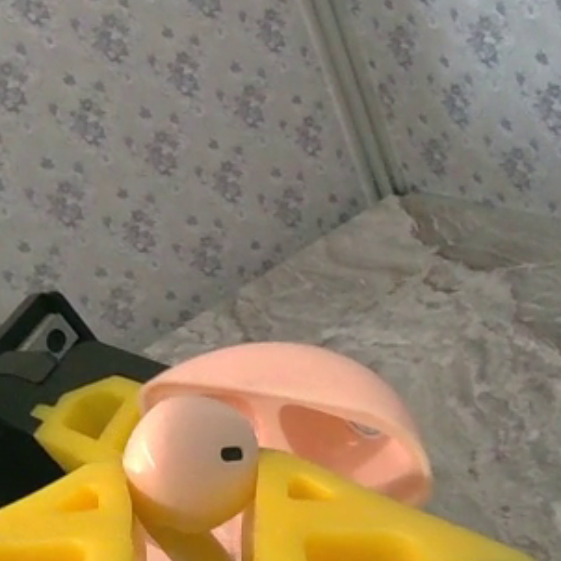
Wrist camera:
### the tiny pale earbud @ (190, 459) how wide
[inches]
0.6 inches.

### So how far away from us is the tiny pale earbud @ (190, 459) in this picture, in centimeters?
8.2 centimeters.

